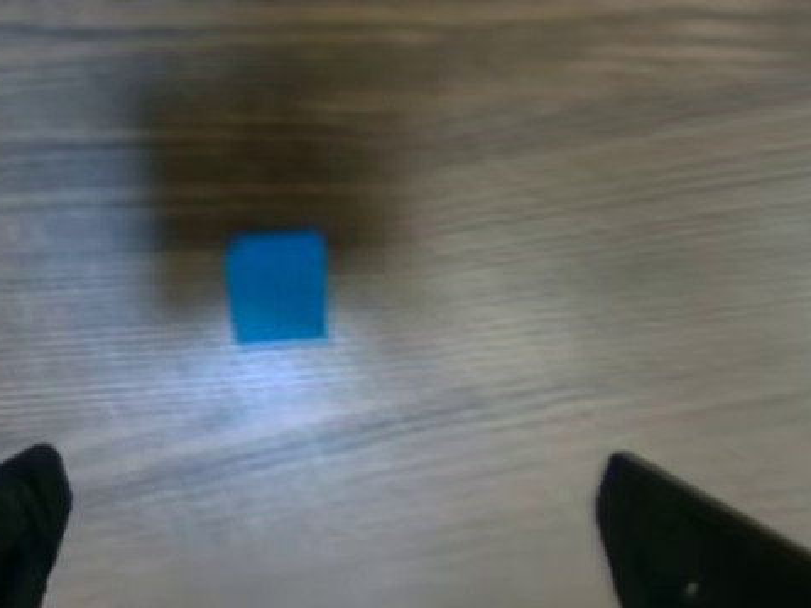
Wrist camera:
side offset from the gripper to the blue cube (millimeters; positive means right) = -13
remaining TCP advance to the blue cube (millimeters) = 54
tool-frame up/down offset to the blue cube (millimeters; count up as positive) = 19
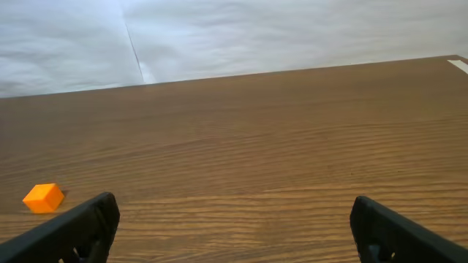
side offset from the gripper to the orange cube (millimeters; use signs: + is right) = -240
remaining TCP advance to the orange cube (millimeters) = 144
